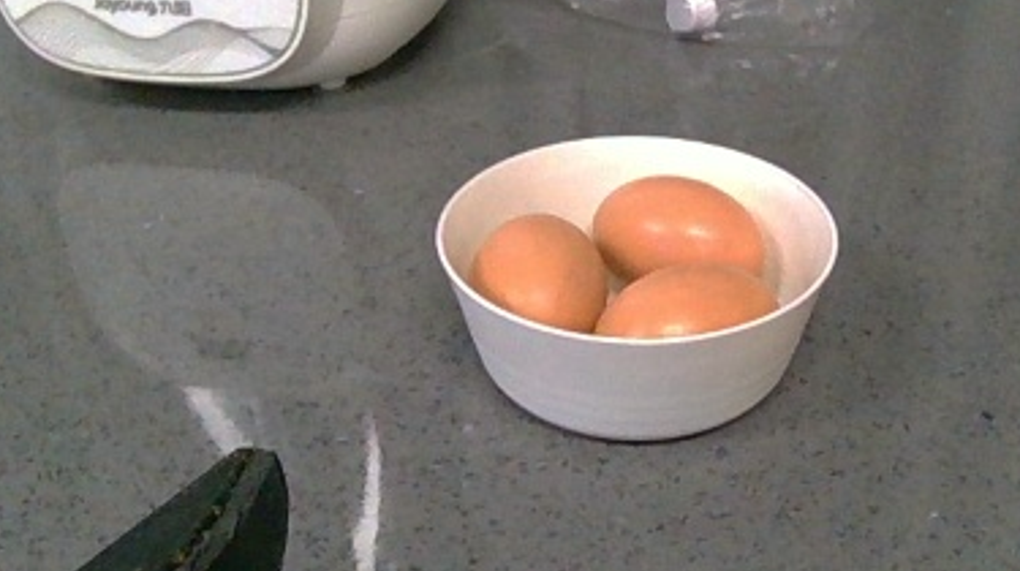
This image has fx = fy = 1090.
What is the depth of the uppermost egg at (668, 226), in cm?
35.4
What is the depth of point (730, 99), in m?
0.530
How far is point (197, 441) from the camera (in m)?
0.314
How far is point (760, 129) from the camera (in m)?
0.502
